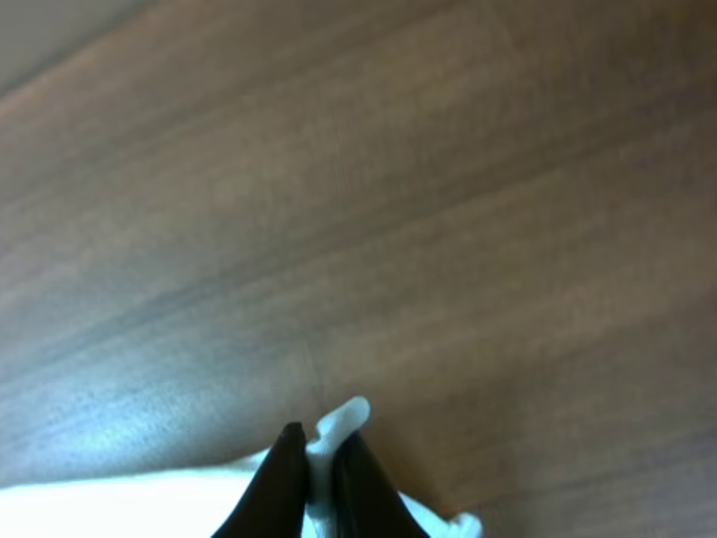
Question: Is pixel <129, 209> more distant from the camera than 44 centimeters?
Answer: No

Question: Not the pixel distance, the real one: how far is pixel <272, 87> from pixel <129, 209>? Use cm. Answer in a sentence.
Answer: They're about 12.5 centimeters apart.

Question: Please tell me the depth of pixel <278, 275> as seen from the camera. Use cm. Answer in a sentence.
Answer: Its depth is about 27.8 centimeters.

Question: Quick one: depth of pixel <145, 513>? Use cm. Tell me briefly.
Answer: Close to 26.2 centimeters.

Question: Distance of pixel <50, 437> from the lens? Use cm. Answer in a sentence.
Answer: I'd say 29.1 centimeters.

